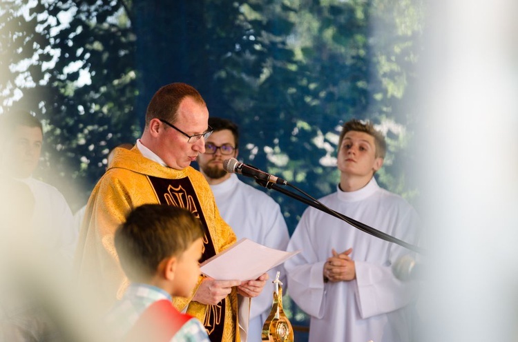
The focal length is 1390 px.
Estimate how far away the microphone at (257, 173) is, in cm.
532.0
